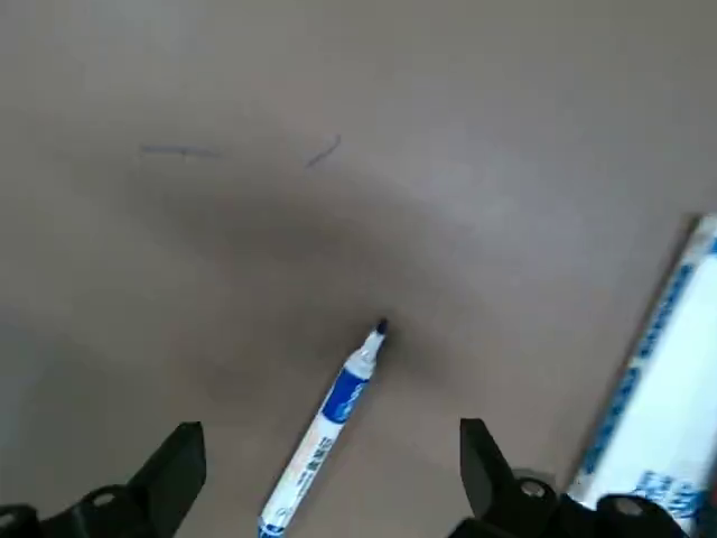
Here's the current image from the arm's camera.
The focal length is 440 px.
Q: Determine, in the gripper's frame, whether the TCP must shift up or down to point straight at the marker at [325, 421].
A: down
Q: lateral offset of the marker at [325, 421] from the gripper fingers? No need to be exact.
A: left by 0.01 meters
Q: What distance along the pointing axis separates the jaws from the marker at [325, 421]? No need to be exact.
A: 0.06 meters
